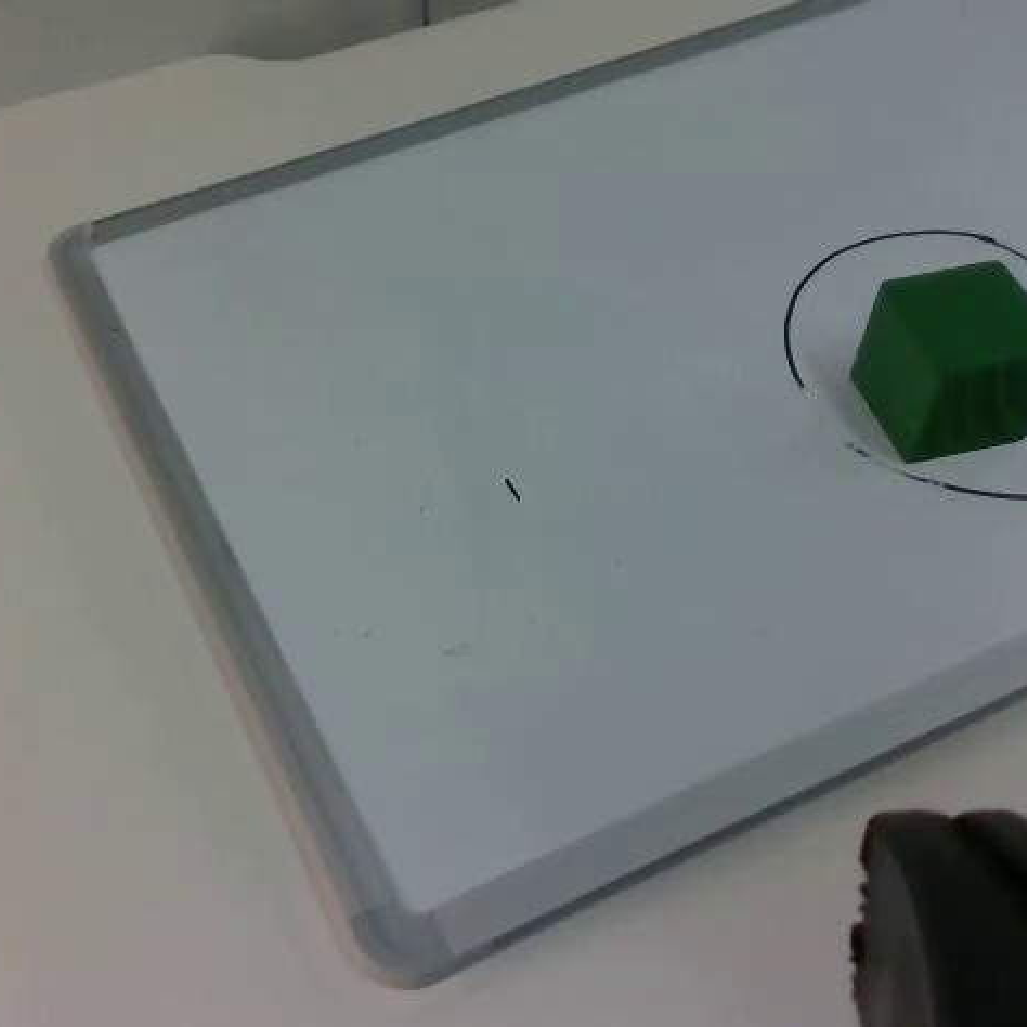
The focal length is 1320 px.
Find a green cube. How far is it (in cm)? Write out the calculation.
Position in the image: (963, 356)
Edges: (942, 272), (976, 446)
Size in the image = √((976 - 942)² + (446 - 272)²) = 177 px
Real size ≈ 6.7 cm
Distance from the camera = focal length × real size / size in the image = 1320 × 6.7 / 177 = 50.0 cm
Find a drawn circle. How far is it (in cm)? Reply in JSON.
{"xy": [865, 453], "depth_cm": 51.6}
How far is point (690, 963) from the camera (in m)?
0.392
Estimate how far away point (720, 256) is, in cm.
59.4
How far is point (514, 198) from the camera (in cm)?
62.9
